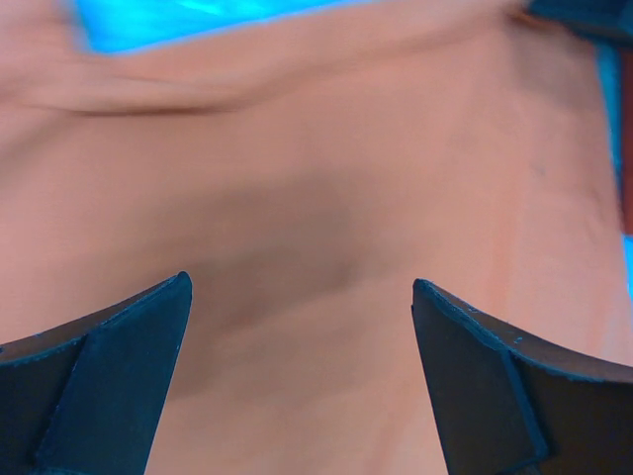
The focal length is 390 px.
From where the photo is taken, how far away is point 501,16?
27.1 cm

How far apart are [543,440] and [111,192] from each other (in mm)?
175

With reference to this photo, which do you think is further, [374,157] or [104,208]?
[374,157]

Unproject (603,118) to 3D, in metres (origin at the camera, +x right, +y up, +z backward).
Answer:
(0.255, 0.107, -0.337)

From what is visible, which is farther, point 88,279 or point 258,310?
point 258,310

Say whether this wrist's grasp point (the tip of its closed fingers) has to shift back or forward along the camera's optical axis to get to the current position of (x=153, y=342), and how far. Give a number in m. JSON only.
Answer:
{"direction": "back", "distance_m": 0.033}

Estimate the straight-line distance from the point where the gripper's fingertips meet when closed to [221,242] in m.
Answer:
0.06

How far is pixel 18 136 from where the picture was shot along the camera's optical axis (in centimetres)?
15.4

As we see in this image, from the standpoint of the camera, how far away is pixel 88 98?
0.16 meters

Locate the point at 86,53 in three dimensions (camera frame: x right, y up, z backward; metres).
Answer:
(-0.097, 0.079, -0.162)

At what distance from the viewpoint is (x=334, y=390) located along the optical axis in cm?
23.1

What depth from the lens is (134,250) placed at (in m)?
0.18

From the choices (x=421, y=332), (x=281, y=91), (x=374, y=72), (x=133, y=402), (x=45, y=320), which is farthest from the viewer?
(x=374, y=72)

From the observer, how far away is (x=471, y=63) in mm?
262

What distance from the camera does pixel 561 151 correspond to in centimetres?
31.3

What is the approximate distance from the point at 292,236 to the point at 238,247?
0.099 ft

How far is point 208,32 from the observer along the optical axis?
0.18 meters

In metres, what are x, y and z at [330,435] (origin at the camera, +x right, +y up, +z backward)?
(0.010, -0.118, -0.232)

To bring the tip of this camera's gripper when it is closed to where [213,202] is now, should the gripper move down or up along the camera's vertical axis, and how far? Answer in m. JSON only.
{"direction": "up", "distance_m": 0.036}

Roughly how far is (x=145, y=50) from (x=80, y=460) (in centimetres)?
16.2

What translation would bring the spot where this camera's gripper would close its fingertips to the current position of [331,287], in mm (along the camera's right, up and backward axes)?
(16, -10, -75)

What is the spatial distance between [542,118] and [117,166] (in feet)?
0.99

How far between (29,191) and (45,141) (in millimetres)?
22

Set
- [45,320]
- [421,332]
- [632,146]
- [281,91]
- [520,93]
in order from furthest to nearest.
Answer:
[632,146] → [520,93] → [281,91] → [45,320] → [421,332]

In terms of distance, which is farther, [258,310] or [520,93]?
[520,93]

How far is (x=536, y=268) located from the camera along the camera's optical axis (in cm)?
31.0

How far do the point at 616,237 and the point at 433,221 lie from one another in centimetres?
23.2
